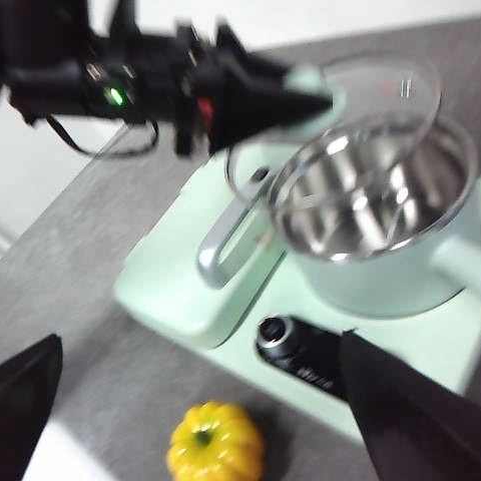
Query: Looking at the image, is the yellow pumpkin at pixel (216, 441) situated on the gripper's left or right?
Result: right
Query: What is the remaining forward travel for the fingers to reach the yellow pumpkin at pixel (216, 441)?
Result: 7.2 in
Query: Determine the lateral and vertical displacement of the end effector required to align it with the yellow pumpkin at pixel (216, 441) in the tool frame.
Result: right by 0.5 in / down by 8.6 in
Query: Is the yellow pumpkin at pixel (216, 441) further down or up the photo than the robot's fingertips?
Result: down
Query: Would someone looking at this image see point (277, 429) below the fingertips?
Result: yes
